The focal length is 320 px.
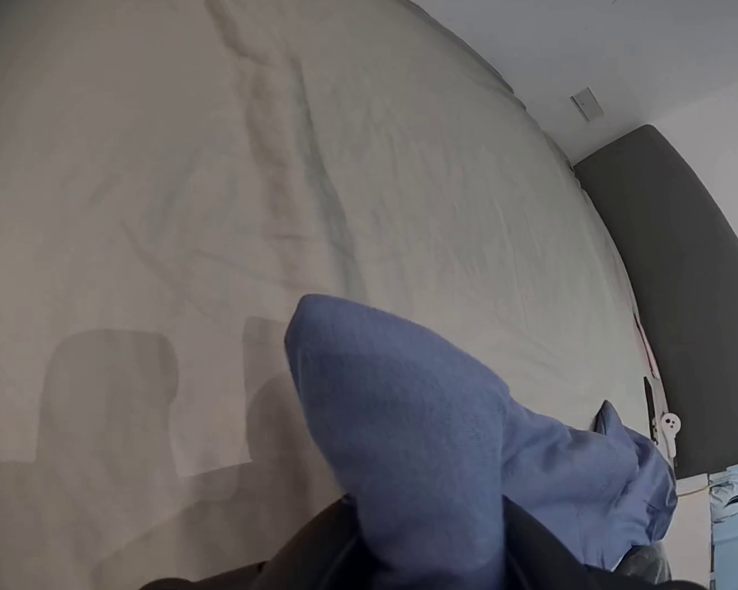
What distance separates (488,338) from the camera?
0.18 meters

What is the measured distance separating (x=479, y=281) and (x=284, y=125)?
14.9 cm

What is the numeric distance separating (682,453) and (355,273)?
116.0cm

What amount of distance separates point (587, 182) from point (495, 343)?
1515mm

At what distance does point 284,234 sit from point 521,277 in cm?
20.2

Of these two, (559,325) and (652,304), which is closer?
(559,325)

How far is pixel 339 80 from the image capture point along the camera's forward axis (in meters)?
0.21

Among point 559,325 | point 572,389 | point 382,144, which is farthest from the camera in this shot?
point 559,325

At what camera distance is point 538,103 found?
1124mm

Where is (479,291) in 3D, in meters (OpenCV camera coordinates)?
(0.070, -0.003, 0.194)

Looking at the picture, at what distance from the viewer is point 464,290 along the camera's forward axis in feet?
0.61

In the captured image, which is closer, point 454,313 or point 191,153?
point 191,153

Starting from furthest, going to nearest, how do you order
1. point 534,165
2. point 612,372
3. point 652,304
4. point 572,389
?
point 652,304 > point 534,165 > point 612,372 > point 572,389

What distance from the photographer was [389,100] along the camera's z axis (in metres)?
0.24

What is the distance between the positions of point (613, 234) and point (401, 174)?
1304 millimetres

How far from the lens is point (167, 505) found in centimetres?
6.1

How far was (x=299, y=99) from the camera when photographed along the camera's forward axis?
16.6 centimetres

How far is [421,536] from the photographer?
2.40 inches

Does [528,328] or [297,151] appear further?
[528,328]

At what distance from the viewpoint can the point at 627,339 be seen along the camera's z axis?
1.691ft

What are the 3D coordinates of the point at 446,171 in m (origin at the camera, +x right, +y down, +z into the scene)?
(0.058, -0.101, 0.241)

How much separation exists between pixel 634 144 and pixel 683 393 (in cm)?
114.8

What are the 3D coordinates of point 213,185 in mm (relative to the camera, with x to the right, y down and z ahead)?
(-61, -44, 113)
